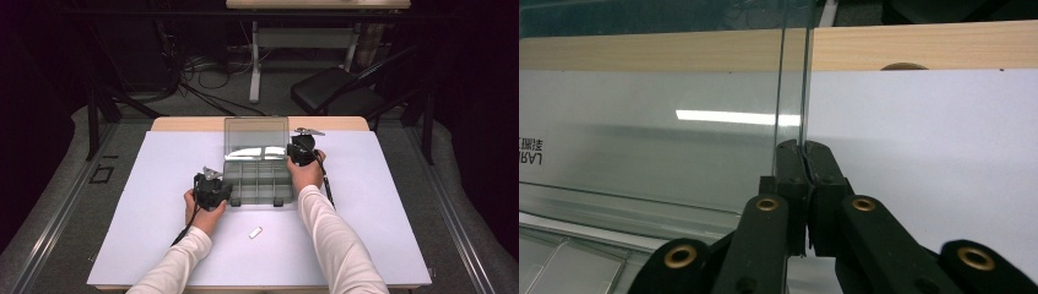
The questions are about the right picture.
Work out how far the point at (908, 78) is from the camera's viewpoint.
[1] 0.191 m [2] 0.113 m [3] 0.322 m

1

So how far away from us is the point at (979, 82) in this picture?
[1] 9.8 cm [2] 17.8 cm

2

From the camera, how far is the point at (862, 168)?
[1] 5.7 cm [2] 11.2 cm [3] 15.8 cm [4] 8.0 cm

3

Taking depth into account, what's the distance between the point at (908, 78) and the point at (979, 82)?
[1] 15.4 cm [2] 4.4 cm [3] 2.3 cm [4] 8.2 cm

2

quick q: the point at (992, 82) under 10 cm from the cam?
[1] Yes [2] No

2

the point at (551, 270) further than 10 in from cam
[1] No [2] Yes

1

